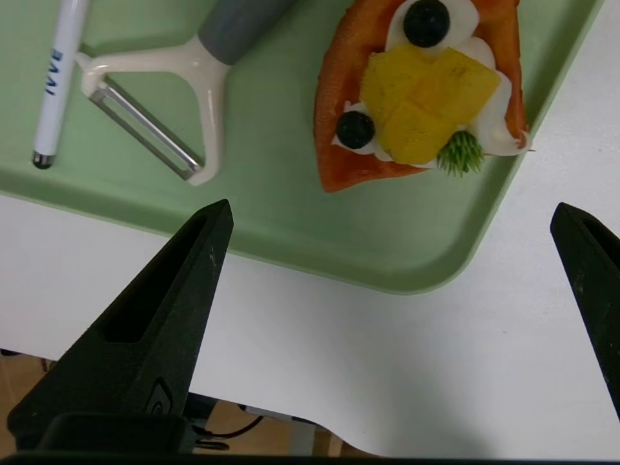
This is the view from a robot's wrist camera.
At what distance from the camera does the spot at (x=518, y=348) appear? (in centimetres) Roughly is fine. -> Around 24 centimetres.
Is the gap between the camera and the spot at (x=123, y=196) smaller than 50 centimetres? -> Yes.
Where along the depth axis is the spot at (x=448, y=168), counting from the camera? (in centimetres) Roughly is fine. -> Around 14 centimetres.
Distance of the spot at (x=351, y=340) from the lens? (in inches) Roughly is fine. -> Around 10 inches.
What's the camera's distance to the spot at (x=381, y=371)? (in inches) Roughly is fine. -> Around 10 inches.
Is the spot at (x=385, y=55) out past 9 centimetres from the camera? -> Yes.
